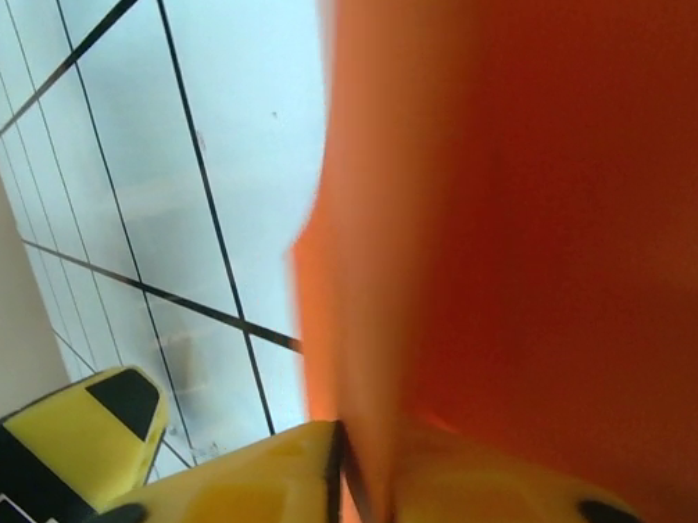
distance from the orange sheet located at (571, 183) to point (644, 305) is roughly 1.7 centimetres
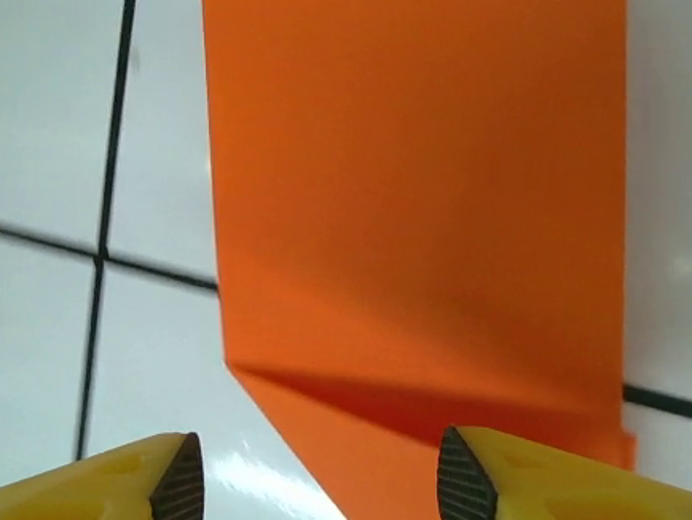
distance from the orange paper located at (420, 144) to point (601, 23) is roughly 3.7 centimetres
